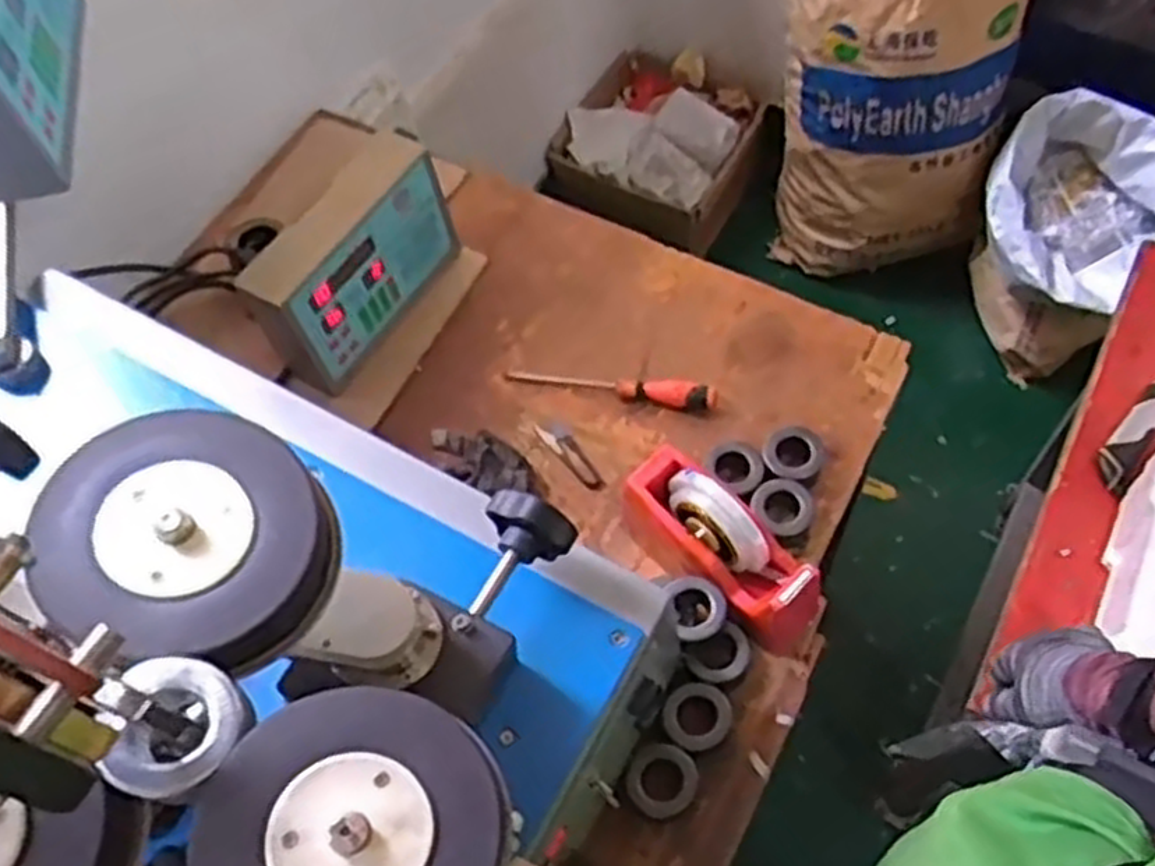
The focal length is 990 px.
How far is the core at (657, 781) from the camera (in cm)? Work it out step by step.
Edges: (661, 742), (661, 821)
Actual size parallel to the image plane: about 6.9 cm
Size in pixels = 821 - 742 = 79 px
Distance from the camera = focal length * actual size / size in pixels = 990 * 6.9 / 79 = 86.5 cm
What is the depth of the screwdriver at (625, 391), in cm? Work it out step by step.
Edges: (510, 370), (715, 404)
Actual size parallel to the image plane: about 21.7 cm
Size in pixels = sqrt((715 - 510)^2 + (404 - 370)^2) = 208 px
Distance from the camera = focal length * actual size / size in pixels = 990 * 21.7 / 208 = 103.3 cm
